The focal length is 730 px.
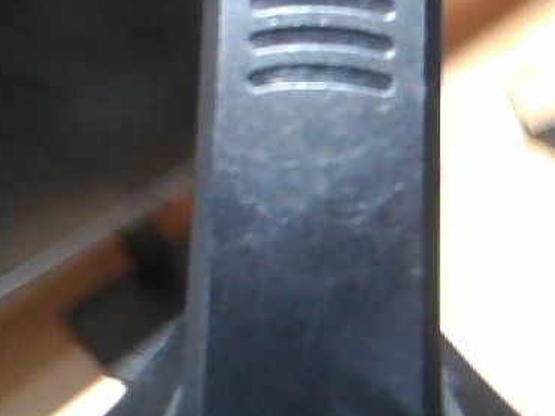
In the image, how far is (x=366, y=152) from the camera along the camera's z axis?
0.087 meters

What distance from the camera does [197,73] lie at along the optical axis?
1.609ft

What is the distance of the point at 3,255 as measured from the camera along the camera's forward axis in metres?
0.444

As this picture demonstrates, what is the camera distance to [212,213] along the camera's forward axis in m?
0.085

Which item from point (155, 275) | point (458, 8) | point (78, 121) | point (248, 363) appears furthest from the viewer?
point (458, 8)

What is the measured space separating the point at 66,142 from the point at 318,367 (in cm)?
38.9

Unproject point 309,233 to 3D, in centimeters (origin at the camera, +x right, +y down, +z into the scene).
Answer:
(0.4, 0.3, 8.5)

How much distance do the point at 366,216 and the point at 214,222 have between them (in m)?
0.018

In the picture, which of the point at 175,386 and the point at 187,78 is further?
the point at 187,78

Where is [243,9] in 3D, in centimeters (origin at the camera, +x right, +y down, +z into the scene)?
(-0.4, -2.5, 9.1)

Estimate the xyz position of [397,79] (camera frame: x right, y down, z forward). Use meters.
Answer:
(0.015, -0.016, 0.089)

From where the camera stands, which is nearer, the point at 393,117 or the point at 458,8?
the point at 393,117

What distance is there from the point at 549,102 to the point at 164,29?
440 millimetres

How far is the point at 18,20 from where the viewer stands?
39.8cm

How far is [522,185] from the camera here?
650 mm

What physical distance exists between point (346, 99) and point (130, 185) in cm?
41.2

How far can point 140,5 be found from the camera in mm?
445

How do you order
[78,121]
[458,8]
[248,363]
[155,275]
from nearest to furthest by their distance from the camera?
[248,363], [78,121], [155,275], [458,8]

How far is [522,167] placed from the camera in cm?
66.8

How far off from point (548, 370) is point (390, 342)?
1.523 ft

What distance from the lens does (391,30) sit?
91 millimetres

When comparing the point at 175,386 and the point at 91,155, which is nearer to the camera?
the point at 175,386
